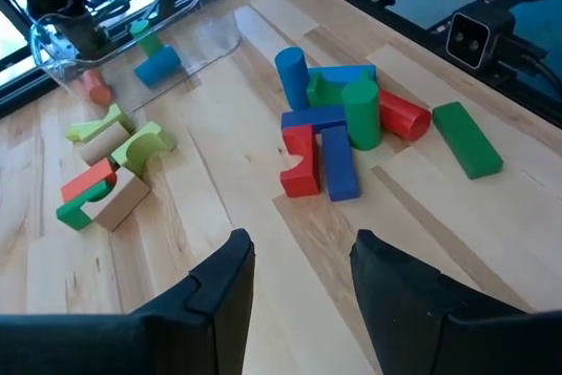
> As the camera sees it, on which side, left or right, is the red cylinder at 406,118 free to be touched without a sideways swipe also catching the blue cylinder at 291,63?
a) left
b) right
b)
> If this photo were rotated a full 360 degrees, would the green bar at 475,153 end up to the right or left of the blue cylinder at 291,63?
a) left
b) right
b)
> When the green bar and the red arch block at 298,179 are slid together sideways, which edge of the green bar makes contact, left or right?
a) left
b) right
a)
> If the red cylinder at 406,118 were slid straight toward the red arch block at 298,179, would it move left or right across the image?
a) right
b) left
b)
